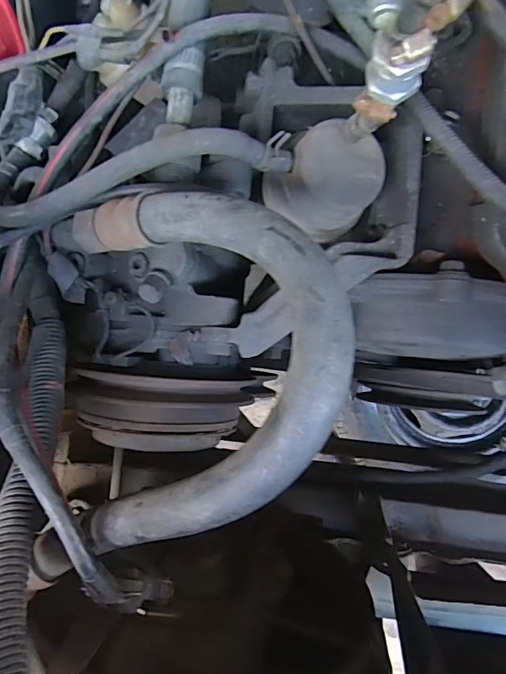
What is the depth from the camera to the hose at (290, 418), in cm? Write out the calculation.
Opposite edges: (143, 197), (39, 588)
Real span across the view ≈ 18.8 cm
Span in the image = √((143 - 39)² + (588 - 197)²) = 405 px
Focal length ≈ 460 px
Distance = focal length · real span / span in the image = 460 · 18.8 / 405 = 21.4 cm
